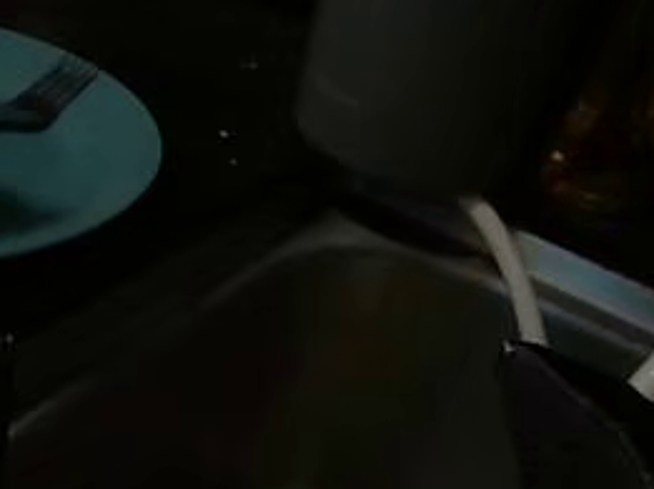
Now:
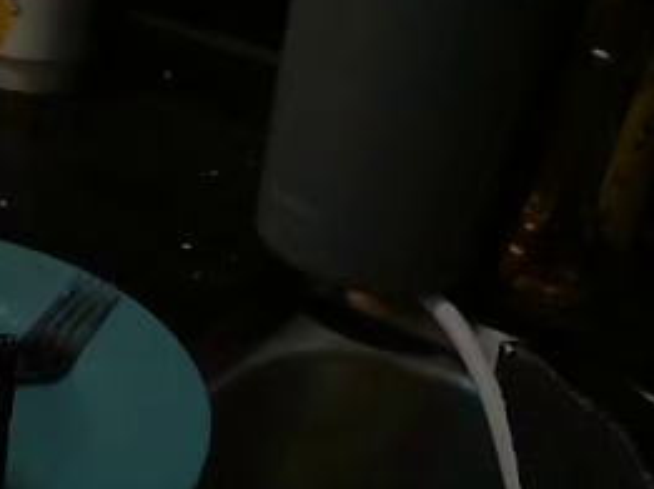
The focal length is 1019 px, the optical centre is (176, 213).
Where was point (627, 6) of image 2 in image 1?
out of view
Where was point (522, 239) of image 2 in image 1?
[565, 146]
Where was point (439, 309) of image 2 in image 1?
[476, 210]
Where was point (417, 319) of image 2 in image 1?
[452, 219]
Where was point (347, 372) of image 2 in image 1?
[378, 269]
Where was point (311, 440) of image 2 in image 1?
[338, 335]
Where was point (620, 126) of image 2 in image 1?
out of view
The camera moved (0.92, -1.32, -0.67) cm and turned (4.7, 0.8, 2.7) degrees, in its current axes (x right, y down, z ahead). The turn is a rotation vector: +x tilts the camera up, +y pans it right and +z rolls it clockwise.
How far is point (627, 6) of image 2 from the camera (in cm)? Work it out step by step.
Match in image 1: out of view, so can't triangulate
Depth by eye ≈ 41.4 cm
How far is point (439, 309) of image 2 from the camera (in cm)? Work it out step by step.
Match in image 1: (476, 210)
Lens distortion: small
Without the rotation = (476, 210) rotated by (-4.7, -0.8, -2.7) degrees = (463, 280)
Disparity in y = 280 − 309 = -29 px
Pixels from centre = 280 − 213 = 67 px
Depth = (focal length × move down − pixels from centre × move ahead) ÷ disparity = (1019 × (-1.32) − 67 × (-0.67)) ÷ (-29) = (-1345.08 − (-44.89)) ÷ (-29) = -1300.19 ÷ (-29) = 44.8 cm
